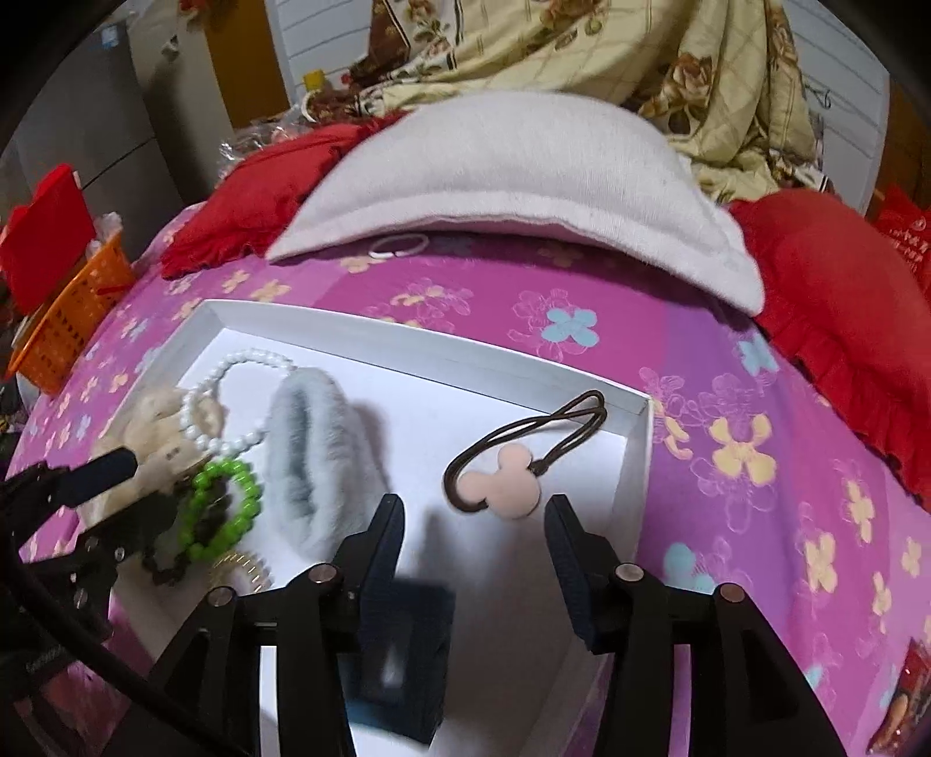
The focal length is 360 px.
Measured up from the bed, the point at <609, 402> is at two centimetres.
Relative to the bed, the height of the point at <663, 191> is seven centimetres.
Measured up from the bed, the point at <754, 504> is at zero centimetres.
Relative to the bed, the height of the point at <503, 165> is eight centimetres.
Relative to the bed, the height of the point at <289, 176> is seven centimetres.
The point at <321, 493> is four centimetres above the bed.
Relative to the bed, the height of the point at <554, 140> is nine centimetres.
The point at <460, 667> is zero centimetres above the bed.
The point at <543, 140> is nine centimetres above the bed.
